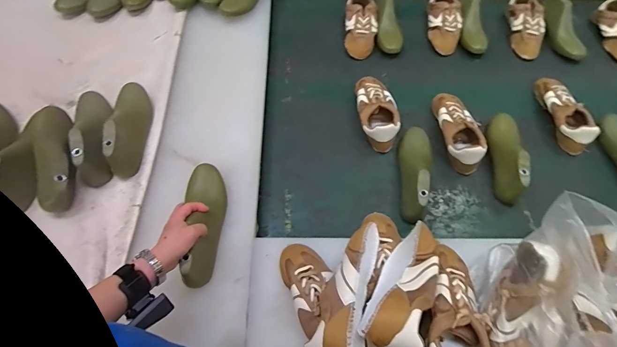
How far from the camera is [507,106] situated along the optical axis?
894 mm

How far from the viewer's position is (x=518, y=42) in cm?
97.8

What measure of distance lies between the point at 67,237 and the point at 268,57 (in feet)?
2.092

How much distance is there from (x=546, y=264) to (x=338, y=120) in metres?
0.528

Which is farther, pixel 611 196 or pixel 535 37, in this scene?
pixel 535 37

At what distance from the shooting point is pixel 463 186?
773mm

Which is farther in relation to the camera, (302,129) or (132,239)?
(302,129)

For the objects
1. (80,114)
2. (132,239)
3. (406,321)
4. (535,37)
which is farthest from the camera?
(535,37)

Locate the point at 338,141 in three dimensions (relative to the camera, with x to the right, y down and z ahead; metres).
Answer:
(0.073, -0.078, 0.813)

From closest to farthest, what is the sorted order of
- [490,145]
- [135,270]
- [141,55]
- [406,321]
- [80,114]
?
[406,321], [135,270], [80,114], [490,145], [141,55]

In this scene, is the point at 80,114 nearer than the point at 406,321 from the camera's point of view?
No

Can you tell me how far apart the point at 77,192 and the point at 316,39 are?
721mm

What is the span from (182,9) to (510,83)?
950 mm

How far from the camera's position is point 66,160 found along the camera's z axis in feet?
2.104

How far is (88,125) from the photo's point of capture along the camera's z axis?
2.285ft

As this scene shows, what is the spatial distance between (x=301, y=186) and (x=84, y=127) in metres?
0.467

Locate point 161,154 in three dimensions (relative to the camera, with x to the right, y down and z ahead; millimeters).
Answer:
(-309, -39, 699)

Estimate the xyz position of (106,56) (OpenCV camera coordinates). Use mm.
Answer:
(-526, -305, 870)

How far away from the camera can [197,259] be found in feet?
1.794

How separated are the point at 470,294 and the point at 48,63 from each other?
112.2 centimetres

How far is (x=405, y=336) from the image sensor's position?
0.427m

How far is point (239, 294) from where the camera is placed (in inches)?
23.24

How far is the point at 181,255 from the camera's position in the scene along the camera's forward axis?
20.70 inches
